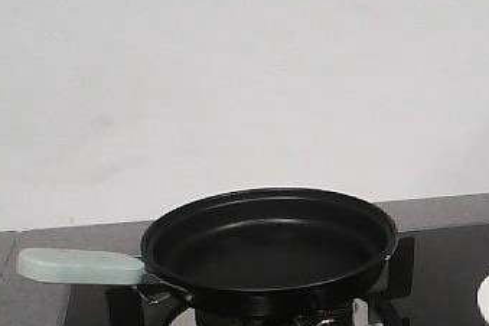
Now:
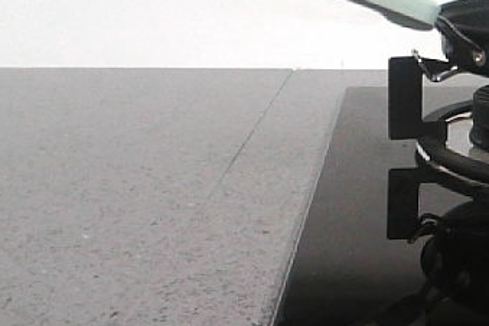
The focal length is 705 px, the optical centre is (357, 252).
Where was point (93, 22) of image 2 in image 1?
out of view
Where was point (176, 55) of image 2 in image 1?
out of view
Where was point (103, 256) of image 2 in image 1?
out of view
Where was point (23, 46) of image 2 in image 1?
out of view
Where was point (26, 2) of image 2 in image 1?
out of view
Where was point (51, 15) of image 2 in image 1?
out of view
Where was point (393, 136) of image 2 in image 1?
out of view
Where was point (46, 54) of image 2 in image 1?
out of view
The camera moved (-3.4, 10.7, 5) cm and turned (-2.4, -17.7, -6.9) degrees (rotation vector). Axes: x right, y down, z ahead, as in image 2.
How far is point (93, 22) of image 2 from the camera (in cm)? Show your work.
Match in image 1: out of view, so can't triangulate
Depth ~ 69.9 cm
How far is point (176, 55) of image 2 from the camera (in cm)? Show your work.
Match in image 1: out of view, so can't triangulate
Depth ~ 71.1 cm
